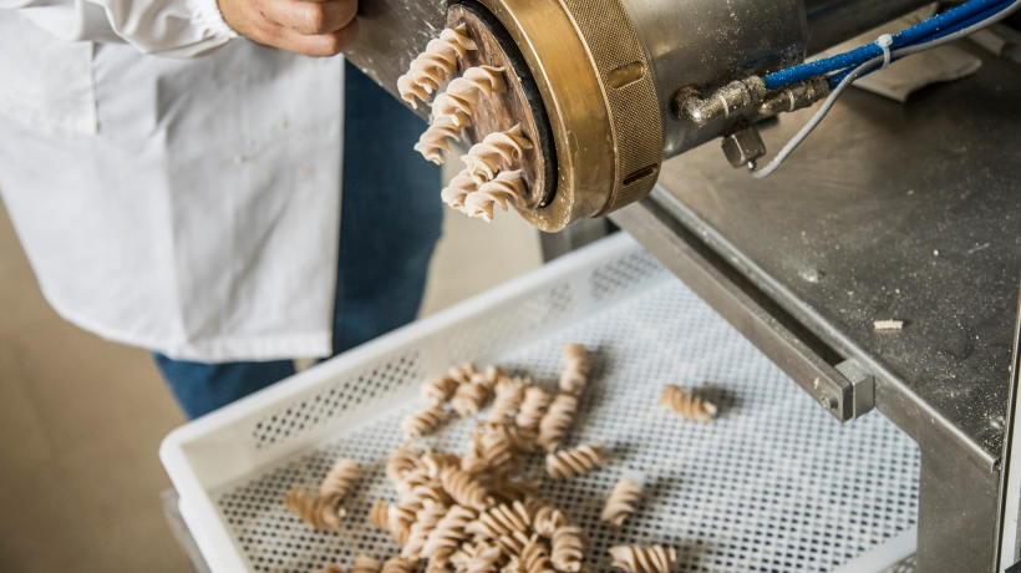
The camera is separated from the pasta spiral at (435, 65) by 71 cm.
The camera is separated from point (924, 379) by 75 cm.
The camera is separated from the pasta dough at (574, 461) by 98 cm.
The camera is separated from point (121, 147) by 103 cm.
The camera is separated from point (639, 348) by 108 cm.
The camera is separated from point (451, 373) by 107 cm.
